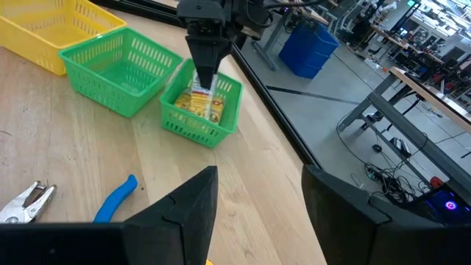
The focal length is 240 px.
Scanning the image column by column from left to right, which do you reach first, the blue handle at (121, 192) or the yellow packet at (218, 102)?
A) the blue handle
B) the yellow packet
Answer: A
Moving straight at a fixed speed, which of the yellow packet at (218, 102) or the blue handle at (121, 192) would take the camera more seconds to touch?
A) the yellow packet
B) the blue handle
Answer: A
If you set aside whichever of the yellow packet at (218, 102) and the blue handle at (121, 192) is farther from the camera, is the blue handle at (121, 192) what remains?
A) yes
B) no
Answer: A
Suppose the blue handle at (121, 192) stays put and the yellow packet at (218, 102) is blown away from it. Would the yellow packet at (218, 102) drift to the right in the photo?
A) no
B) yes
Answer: B
